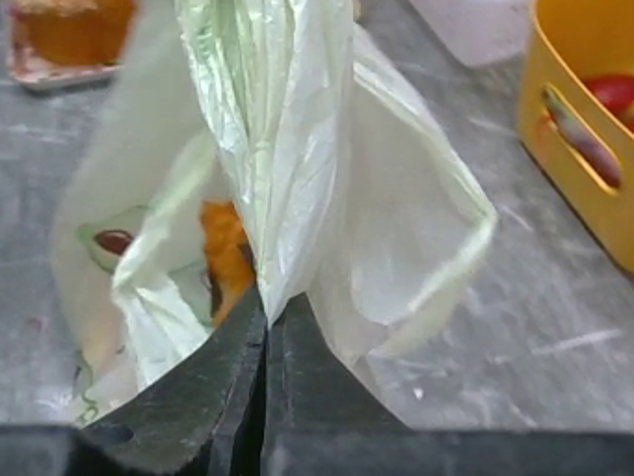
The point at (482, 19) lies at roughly twenty inches from the camera.
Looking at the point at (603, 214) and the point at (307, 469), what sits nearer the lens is the point at (307, 469).
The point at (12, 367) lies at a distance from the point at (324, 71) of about fifteen inches.
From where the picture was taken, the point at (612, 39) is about twenty-two inches away.
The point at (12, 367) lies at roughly eighteen inches from the camera.
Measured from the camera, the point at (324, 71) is five inches away.
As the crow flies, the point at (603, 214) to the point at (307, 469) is nineteen inches.
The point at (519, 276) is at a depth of nineteen inches.
